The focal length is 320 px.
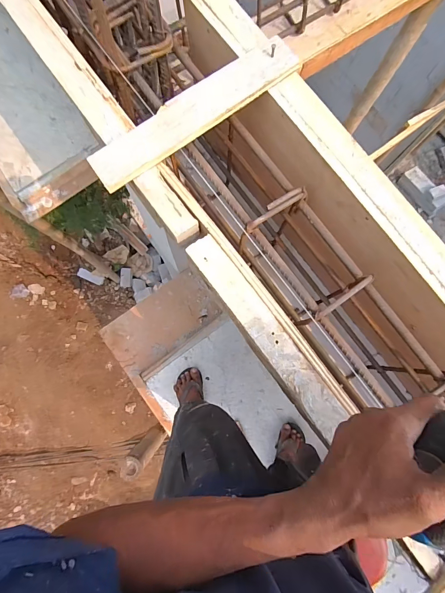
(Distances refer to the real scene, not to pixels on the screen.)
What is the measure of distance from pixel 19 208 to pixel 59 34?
3.725 ft

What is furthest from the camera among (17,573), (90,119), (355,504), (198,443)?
(198,443)

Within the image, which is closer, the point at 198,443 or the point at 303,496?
the point at 303,496

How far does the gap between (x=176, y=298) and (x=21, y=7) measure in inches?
39.45

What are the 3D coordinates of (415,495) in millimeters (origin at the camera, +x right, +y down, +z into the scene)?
(115, 118, 191)

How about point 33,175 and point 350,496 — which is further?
point 33,175

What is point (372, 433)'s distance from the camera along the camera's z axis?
0.234 m

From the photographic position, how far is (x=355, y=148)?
0.409 m

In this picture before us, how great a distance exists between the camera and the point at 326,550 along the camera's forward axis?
0.213 metres

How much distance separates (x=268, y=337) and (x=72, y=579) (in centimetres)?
26.4

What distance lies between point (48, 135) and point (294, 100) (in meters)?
1.317

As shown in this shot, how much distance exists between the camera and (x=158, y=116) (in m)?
0.398

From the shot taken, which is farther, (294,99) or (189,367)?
(189,367)

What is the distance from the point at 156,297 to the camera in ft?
4.440

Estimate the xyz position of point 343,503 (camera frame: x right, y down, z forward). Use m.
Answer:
(0.082, 0.139, 0.216)

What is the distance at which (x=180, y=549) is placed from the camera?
0.765 feet

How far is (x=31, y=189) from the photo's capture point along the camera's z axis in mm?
1338

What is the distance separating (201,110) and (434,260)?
1.120ft

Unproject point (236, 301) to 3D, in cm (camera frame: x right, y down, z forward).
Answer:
(1.7, 0.6, 38.4)

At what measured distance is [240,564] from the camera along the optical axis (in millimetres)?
230

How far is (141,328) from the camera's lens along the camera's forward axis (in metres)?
1.310

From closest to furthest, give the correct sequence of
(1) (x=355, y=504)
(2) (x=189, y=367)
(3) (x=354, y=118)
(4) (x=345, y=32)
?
(1) (x=355, y=504)
(4) (x=345, y=32)
(2) (x=189, y=367)
(3) (x=354, y=118)

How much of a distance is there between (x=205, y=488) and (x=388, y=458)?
14.00 inches
